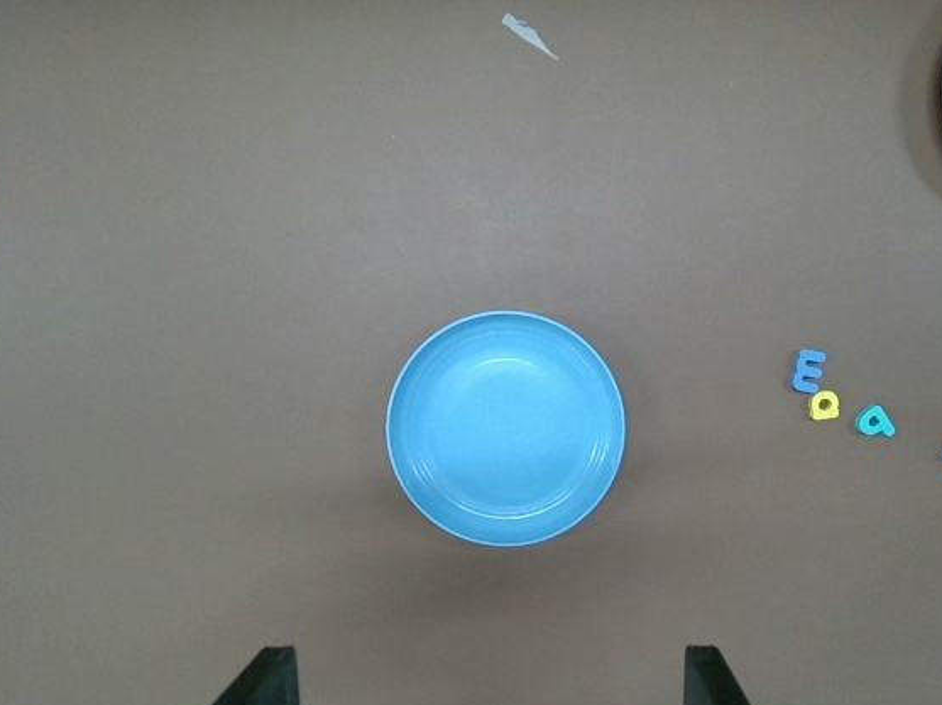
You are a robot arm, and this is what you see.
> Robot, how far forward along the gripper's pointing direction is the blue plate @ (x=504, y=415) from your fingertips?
The blue plate @ (x=504, y=415) lies ahead of the gripper tips, along the gripper axis, by 399 millimeters.
